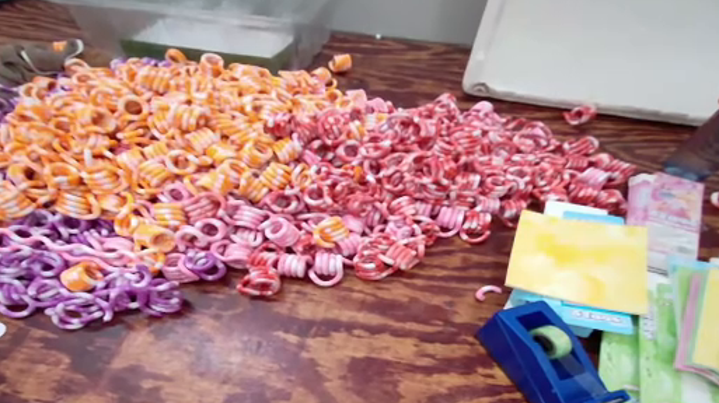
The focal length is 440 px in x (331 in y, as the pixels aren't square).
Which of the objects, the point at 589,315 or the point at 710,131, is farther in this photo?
the point at 710,131

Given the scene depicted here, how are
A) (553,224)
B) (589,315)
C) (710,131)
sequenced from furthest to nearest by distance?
(710,131) → (553,224) → (589,315)

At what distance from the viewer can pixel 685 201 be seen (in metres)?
0.707

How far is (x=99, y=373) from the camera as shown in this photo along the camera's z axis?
39.2cm

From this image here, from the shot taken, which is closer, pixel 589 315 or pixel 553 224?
pixel 589 315

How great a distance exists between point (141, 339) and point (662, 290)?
0.588 m

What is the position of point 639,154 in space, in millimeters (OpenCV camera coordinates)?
(456, -89, 835)

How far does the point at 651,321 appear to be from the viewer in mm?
468

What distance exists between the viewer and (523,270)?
1.701 ft

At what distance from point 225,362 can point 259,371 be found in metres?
0.039

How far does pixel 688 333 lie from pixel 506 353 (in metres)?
0.185

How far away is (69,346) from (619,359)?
1.910 feet

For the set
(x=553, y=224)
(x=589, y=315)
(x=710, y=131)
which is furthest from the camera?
(x=710, y=131)

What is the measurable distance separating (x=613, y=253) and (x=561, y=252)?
0.062m

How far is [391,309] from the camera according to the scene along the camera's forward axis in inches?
19.49

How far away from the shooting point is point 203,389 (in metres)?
0.384

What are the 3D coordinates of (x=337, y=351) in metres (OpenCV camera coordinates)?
(-0.023, 0.204, 0.437)

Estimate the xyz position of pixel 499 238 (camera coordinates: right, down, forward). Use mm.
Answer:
(186, 66, 623)

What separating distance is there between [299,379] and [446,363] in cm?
15.8

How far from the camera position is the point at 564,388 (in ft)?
1.217

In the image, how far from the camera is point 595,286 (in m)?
0.502

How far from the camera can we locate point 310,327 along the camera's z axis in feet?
1.525
